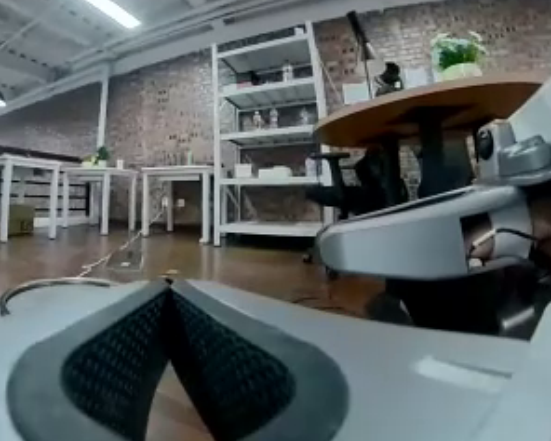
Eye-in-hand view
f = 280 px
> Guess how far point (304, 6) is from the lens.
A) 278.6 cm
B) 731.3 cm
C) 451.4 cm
A
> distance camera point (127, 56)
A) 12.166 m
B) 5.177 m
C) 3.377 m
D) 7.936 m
C
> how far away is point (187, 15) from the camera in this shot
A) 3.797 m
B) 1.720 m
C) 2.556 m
C
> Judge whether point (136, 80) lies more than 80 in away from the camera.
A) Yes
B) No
A
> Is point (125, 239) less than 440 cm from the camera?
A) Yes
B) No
A
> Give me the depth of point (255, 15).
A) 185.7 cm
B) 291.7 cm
B
